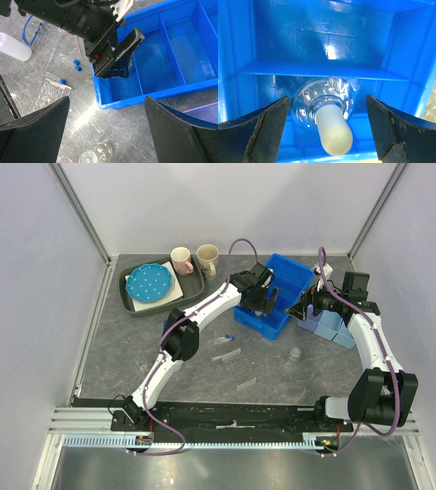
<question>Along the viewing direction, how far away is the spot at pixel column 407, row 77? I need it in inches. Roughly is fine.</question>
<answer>6</answer>
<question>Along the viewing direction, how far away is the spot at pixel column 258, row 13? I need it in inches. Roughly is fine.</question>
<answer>6</answer>
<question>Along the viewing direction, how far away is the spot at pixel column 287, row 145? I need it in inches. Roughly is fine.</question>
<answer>6</answer>
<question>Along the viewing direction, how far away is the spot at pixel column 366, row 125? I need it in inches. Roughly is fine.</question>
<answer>8</answer>
